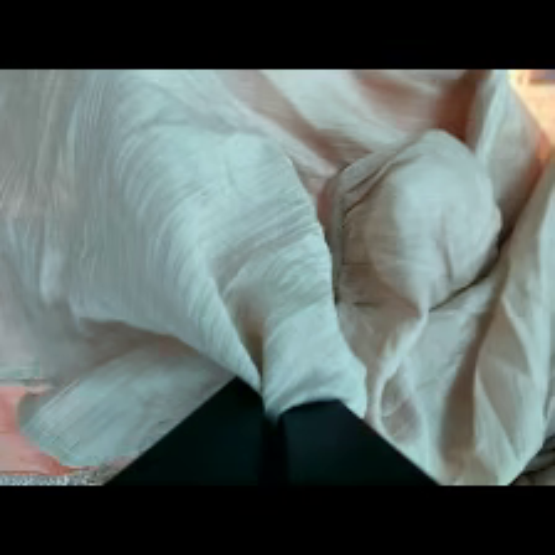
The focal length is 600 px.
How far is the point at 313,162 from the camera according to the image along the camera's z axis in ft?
0.886
